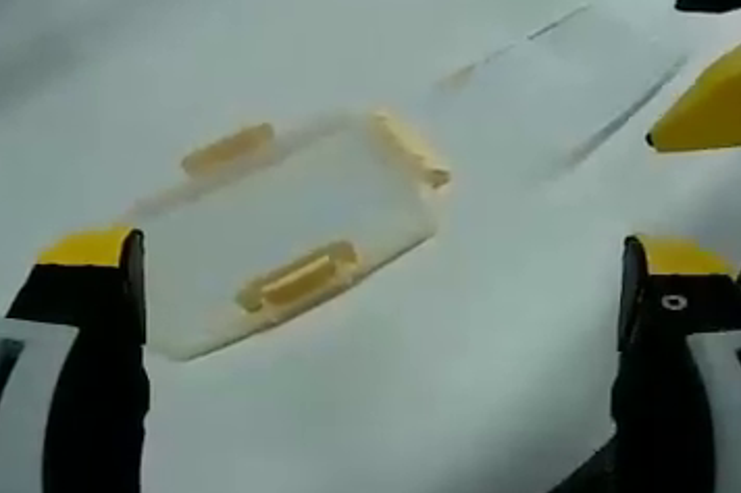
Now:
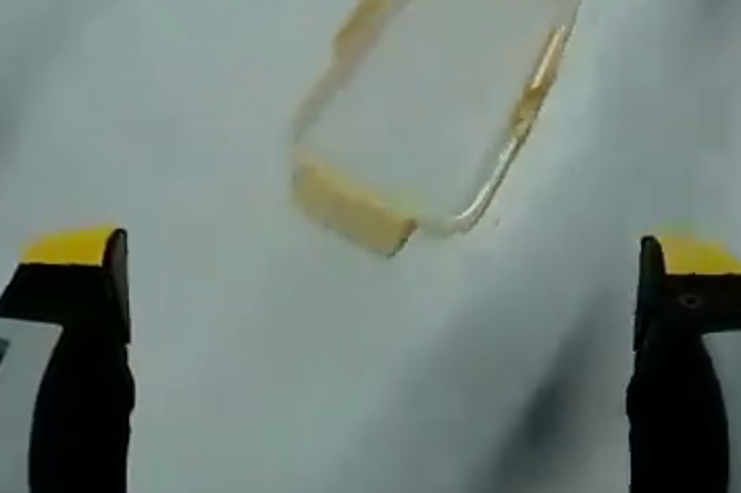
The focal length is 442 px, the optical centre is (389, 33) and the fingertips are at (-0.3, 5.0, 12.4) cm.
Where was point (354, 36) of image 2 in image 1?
[216, 165]
